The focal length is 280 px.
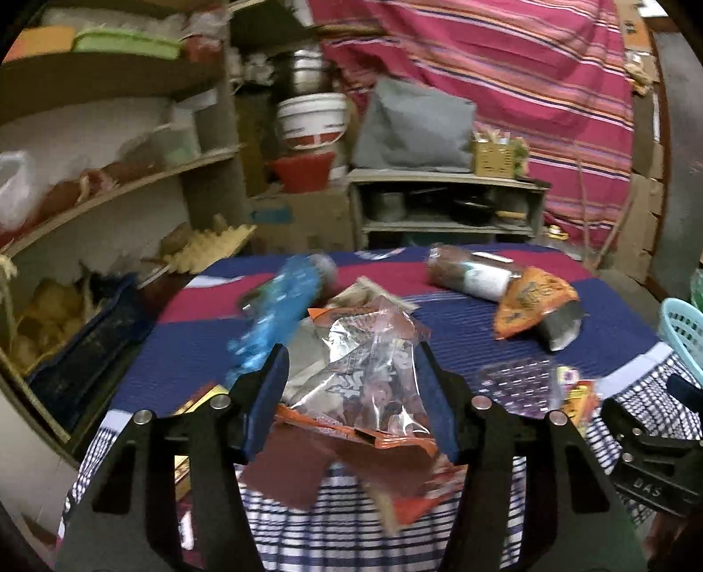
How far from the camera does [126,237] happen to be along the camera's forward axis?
0.599 meters

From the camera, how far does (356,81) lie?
1.060m

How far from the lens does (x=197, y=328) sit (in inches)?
13.23

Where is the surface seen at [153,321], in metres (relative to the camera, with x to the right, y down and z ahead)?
(-0.432, 0.079, 0.488)

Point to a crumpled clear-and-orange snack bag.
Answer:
(367,368)

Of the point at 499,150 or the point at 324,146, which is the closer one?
the point at 499,150

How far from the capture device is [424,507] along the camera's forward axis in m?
0.128

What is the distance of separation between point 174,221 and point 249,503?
95.6cm

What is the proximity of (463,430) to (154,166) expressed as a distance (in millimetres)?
739

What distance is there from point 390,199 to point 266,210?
1.539 ft

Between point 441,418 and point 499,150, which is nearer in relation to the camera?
point 441,418

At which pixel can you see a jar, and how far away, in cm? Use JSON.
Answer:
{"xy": [470, 271], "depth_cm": 33.1}

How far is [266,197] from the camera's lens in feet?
2.877

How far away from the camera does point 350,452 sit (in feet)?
0.550

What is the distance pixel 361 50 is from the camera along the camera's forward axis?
3.091 ft

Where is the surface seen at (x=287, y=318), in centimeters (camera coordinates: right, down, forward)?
(-5.3, 2.7, 22.4)

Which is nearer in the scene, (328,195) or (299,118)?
(328,195)

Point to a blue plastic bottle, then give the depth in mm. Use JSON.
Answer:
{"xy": [274, 323], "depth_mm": 223}

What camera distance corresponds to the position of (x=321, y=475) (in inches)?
6.45

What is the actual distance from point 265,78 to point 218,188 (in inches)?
25.32
